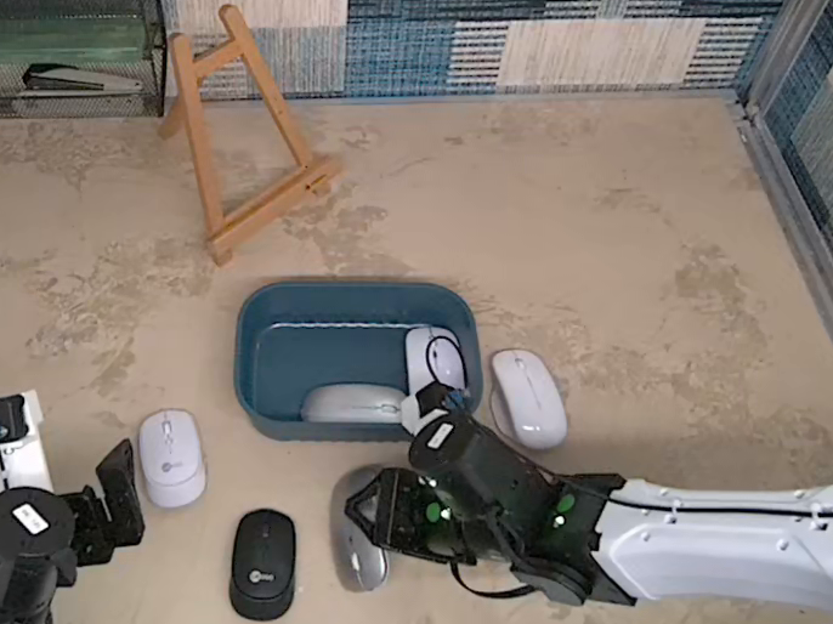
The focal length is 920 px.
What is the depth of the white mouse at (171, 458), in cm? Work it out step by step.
True size ≈ 10.0 cm
Opposite edges: (171, 406), (171, 510)
Size in the image = 510 - 406 = 104 px
Distance = focal length * true size / size in the image = 920 * 10.0 / 104 = 88.5 cm
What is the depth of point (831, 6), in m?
1.105
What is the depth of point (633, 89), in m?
1.264
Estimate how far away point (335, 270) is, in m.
1.064
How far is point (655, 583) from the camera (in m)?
0.600
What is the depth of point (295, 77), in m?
1.240
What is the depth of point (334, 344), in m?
0.990
